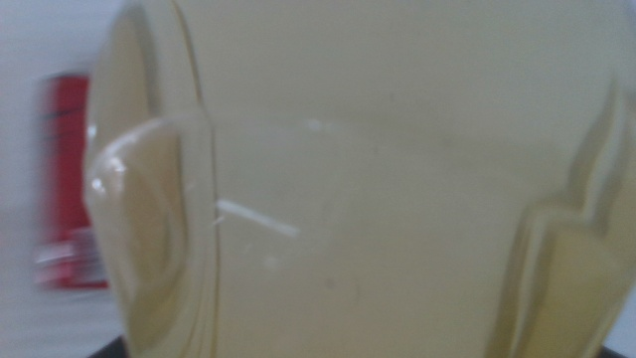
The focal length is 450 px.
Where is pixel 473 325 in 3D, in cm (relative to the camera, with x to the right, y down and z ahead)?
(3.3, 3.1, 9.8)

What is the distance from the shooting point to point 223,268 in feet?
0.656

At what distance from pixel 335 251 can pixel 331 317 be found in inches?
1.62

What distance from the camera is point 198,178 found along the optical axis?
0.815ft

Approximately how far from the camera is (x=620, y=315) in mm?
325

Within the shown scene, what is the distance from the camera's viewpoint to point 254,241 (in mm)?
221

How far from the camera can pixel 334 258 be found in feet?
0.712

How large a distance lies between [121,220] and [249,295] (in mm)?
83

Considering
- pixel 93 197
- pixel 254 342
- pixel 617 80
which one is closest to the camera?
pixel 254 342

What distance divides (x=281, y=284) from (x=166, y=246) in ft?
0.195

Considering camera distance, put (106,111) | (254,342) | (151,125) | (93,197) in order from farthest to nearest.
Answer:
(106,111)
(151,125)
(93,197)
(254,342)

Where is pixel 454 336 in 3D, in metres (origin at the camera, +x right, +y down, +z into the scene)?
(0.032, 0.038, 0.109)

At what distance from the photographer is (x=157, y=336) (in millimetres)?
84

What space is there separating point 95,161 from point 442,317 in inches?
8.00

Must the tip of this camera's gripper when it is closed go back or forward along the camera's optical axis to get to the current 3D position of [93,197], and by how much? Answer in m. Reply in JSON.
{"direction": "forward", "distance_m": 0.117}

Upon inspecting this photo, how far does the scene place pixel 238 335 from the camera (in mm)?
167

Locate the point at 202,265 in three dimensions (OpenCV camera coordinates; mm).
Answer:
(-54, 38, 202)

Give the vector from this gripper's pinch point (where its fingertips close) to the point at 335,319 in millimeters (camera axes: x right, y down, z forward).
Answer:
(1, 29, 67)

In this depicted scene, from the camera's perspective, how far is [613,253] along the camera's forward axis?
0.309m

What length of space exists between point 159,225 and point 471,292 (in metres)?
0.167

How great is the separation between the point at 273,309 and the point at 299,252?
4.1cm

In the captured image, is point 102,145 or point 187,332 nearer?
point 187,332

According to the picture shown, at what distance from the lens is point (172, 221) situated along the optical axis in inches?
8.84

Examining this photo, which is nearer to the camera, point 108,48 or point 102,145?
point 102,145

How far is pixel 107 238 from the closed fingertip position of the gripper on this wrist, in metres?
0.142

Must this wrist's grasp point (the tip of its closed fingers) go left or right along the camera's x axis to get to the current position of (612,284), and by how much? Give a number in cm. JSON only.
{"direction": "right", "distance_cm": 19.5}

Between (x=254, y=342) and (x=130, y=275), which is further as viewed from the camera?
(x=130, y=275)
